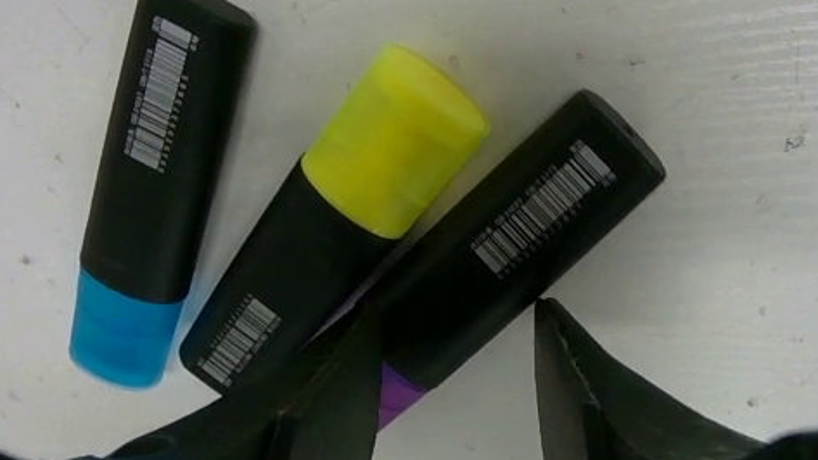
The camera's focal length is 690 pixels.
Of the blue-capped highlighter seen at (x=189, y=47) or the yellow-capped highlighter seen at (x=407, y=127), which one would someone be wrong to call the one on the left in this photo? the yellow-capped highlighter
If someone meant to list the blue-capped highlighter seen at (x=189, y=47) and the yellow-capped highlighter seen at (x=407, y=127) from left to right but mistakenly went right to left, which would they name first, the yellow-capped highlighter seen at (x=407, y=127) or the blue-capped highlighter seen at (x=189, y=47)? the yellow-capped highlighter
